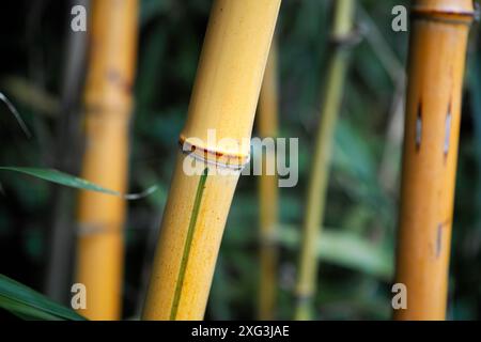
Measured from the camera, the brown ring on bamboo at (214, 155) is twenty-three inches away.
Of the bamboo leaf at (345, 251) and the green groove on bamboo stalk at (188, 243), the one in front from the camera's view is the green groove on bamboo stalk.
